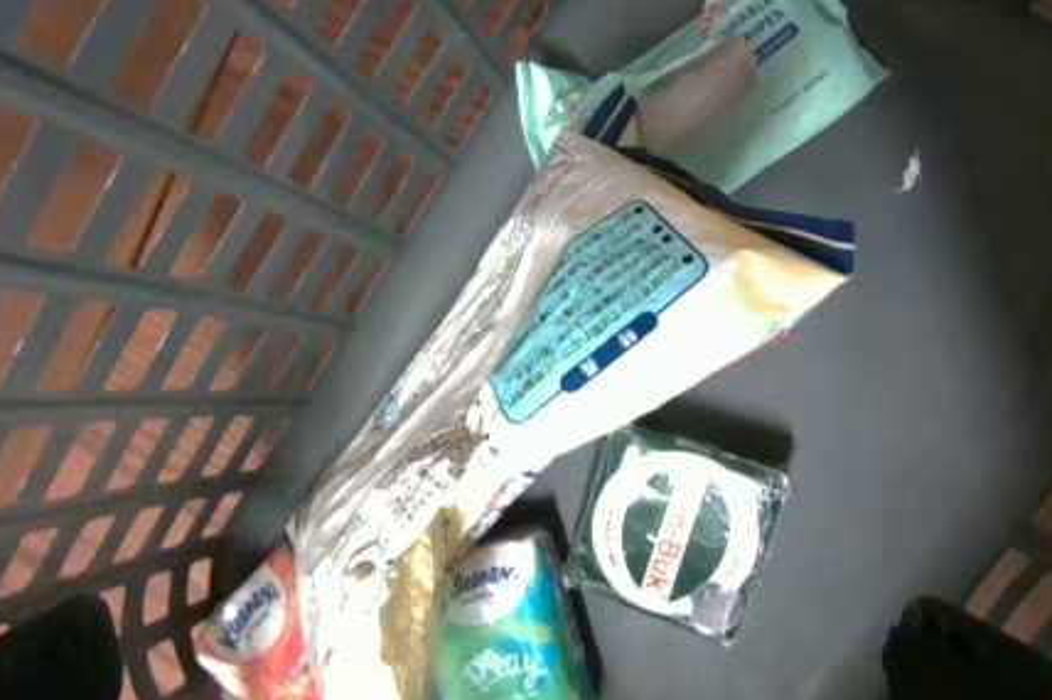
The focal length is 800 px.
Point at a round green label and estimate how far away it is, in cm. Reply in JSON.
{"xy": [684, 529], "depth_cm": 27.5}
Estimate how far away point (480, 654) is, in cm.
28.2
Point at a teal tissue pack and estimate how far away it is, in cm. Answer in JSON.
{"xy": [514, 659], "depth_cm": 28.1}
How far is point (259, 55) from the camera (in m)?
0.179
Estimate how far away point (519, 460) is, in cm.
19.3
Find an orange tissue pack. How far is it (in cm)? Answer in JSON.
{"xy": [281, 659], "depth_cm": 29.3}
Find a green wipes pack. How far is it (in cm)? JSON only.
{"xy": [748, 52], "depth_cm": 27.8}
